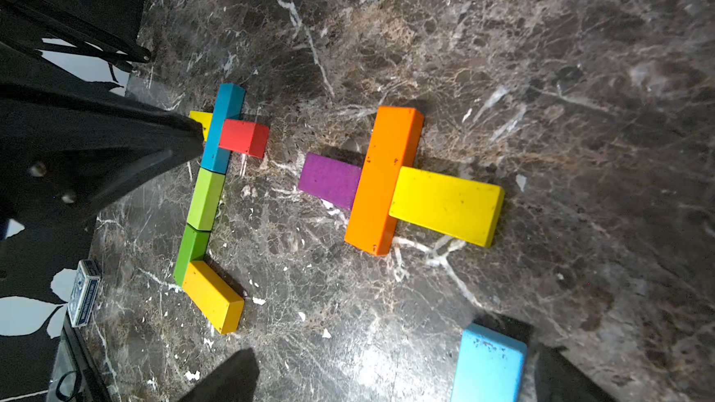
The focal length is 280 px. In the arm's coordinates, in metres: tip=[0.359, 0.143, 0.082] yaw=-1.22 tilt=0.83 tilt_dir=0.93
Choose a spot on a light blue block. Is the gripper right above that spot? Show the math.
Light blue block: pixel (485, 382)
Going straight down, the gripper lands at: (457, 326)
Error right in the image ≈ 0.017 m
Error up in the image ≈ -0.019 m
Image right, in the arm's axes = (cos(yaw), sin(yaw)) = (cos(-1.22), sin(-1.22)) = (0.344, -0.939)
Image up, in the arm's axes = (-sin(yaw), cos(yaw)) = (0.939, 0.344)
Move = error right × image right + error up × image up = 0.017 × (0.344, -0.939) + (-0.019) × (0.939, 0.344) = (-0.012, -0.022) m
Target = tip + move = (0.359, 0.143) + (-0.012, -0.022) = (0.347, 0.121) m
Length of the move = √((-0.012)² + (-0.022)²) = 0.025 m
Lined up (within 0.02 m)? 0.025 ≥ 0.02, so no
